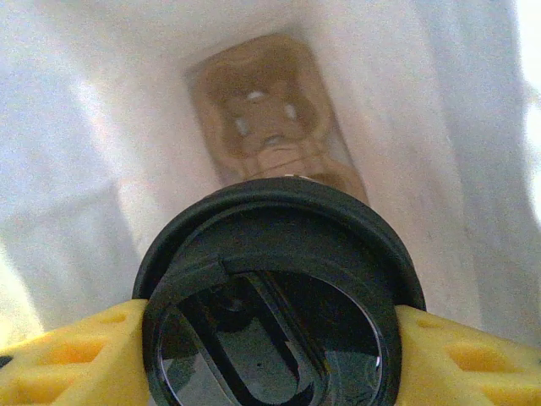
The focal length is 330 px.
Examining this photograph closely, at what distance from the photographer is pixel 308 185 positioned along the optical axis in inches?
3.59

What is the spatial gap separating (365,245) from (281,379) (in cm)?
4.2

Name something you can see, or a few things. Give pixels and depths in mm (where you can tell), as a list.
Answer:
- brown moulded carrier (263, 111)
- takeout coffee (278, 279): 80 mm

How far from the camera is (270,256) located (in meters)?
0.07

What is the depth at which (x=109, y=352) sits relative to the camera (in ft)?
0.22

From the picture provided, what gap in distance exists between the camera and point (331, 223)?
9.0 cm

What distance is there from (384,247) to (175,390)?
0.07 meters

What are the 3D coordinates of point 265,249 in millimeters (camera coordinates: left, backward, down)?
(1, -76, 11)

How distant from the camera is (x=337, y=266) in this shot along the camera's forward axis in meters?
0.08

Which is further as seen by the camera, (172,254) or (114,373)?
(172,254)

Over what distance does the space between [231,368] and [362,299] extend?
1.54 inches

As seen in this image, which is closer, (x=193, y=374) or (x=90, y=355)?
(x=90, y=355)

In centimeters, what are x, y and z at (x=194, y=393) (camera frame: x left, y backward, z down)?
(2.0, -8.8, 5.1)

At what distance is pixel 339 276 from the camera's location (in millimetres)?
75

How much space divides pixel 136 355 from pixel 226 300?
1.00 inches

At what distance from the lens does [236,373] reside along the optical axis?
0.09 meters

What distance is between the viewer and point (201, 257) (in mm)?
78
